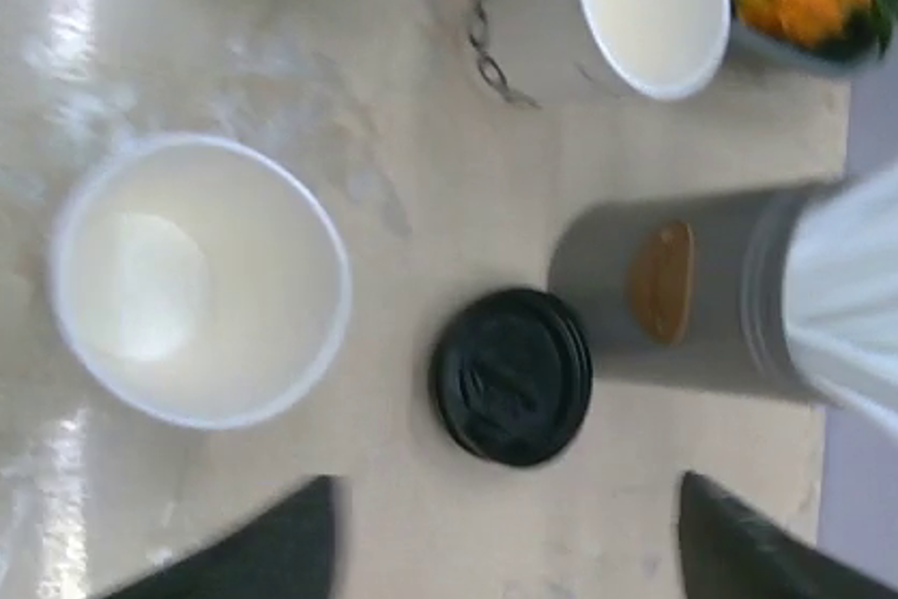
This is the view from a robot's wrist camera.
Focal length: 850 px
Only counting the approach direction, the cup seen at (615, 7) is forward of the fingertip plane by 304 millimetres.
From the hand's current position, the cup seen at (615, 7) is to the right.
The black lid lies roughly 293 millimetres from the fingertips.
